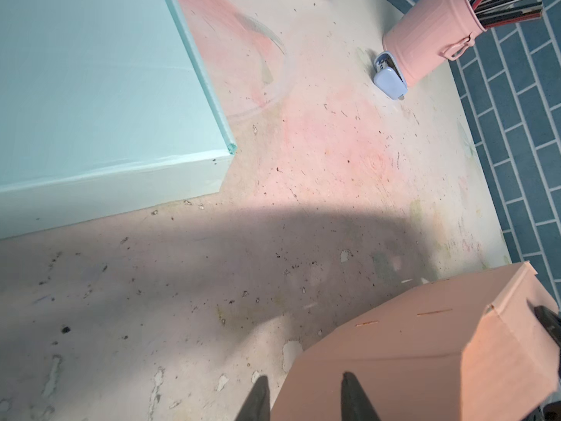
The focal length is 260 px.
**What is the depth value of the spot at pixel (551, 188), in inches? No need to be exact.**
approximately 21 inches

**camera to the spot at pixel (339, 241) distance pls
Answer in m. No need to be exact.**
approximately 0.25 metres

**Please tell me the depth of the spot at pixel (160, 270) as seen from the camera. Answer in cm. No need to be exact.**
approximately 16 centimetres

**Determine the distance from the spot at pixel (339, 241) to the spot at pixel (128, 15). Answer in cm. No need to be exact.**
approximately 21 centimetres

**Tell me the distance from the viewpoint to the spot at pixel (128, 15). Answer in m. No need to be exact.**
approximately 0.16 metres

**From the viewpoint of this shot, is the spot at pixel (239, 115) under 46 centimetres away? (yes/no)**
yes

